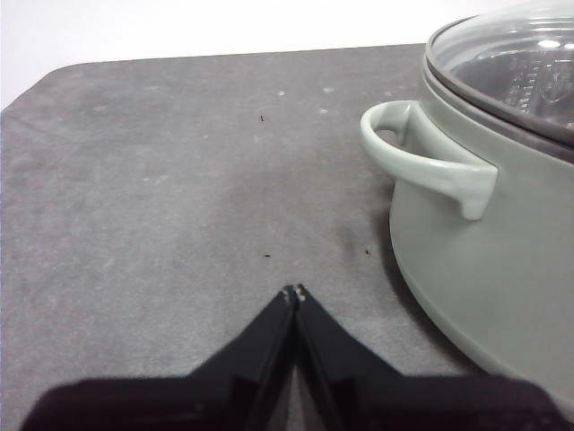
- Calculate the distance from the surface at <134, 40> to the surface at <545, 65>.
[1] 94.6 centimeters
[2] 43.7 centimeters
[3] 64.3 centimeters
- 3
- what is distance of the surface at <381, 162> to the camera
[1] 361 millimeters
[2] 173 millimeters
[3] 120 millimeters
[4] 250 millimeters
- 2
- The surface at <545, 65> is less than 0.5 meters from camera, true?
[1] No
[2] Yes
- 2
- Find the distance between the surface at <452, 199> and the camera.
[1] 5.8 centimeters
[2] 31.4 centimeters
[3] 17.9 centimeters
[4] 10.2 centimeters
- 3
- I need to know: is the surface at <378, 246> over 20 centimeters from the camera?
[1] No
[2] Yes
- 2
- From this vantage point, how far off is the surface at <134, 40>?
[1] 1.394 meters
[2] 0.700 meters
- 2
